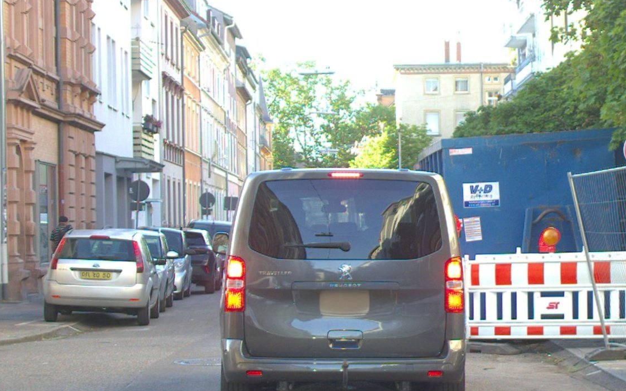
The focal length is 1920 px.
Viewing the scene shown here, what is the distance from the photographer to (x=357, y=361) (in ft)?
45.4

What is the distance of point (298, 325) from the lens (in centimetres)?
1387

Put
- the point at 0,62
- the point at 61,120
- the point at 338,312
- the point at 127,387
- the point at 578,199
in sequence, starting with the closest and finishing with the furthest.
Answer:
the point at 338,312 < the point at 127,387 < the point at 578,199 < the point at 0,62 < the point at 61,120

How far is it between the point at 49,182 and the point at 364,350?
29.5 meters

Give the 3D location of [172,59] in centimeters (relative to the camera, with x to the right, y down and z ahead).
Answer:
(-521, -502, 7185)

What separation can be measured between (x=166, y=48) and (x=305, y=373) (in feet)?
184

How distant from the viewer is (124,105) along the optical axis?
55.4 m

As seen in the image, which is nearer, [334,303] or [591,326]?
[334,303]

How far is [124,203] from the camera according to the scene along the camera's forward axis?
5342cm

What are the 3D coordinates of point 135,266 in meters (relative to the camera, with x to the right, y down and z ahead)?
(-2.74, 1.09, 29.75)

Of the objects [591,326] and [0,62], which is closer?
[591,326]

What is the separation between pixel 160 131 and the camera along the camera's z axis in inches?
2469

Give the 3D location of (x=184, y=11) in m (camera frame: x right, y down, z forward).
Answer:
(-5.07, -7.24, 76.49)

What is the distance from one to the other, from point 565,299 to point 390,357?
10129 mm

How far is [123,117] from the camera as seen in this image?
5483 cm

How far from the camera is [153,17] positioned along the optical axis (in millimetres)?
66560

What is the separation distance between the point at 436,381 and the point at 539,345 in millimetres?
11391

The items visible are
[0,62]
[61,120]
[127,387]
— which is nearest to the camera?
[127,387]

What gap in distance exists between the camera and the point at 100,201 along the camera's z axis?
48.1m

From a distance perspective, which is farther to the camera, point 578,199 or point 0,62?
point 0,62

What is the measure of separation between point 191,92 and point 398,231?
65.2 meters

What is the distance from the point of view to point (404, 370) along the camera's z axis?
13.7 meters

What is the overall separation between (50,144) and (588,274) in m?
20.8
